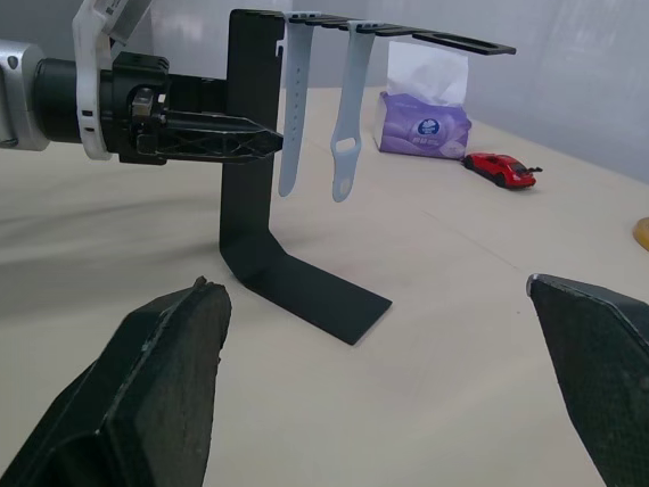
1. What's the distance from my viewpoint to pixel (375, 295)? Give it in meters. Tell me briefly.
The z-distance from the camera to pixel (375, 295) is 0.314 m.
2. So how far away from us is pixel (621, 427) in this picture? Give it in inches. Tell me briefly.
The distance between the lens and pixel (621, 427) is 2.7 in.
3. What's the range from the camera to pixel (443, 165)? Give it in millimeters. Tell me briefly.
From the lens, pixel (443, 165) is about 587 mm away.
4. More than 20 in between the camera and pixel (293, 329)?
nope
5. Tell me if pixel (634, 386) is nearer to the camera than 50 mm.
nope
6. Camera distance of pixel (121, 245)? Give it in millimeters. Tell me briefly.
Pixel (121, 245) is at a depth of 333 mm.
